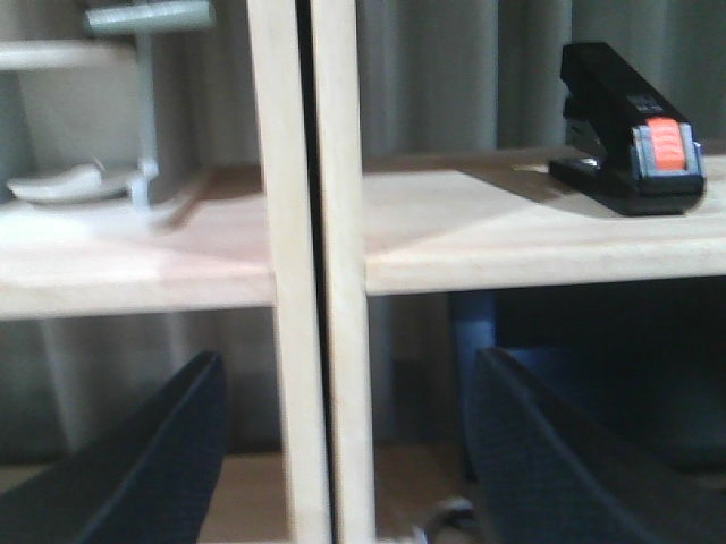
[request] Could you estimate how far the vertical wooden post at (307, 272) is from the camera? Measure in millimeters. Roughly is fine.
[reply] 253 mm
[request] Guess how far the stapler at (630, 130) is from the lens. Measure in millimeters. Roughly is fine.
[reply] 314 mm
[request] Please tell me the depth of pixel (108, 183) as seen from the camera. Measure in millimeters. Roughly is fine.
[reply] 409 mm
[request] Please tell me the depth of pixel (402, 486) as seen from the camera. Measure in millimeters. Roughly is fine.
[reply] 578 mm
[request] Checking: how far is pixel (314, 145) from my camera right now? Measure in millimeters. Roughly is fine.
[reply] 239 mm
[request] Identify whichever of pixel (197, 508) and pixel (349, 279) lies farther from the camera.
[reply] pixel (349, 279)
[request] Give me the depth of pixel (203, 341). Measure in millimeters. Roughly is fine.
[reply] 680 mm
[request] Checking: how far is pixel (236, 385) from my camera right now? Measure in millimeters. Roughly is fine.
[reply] 700 mm
